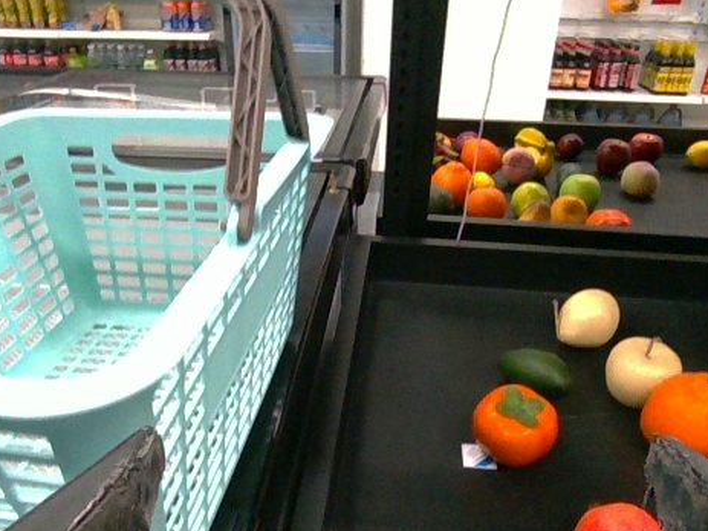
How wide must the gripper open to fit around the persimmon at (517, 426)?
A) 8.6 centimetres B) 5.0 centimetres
A
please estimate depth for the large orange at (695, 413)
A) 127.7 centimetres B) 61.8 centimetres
B
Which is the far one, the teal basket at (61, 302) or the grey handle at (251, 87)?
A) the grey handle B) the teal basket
B
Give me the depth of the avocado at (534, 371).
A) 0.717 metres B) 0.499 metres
A
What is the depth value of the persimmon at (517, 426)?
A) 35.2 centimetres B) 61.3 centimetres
B
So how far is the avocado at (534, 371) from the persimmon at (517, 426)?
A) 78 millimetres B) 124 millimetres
B
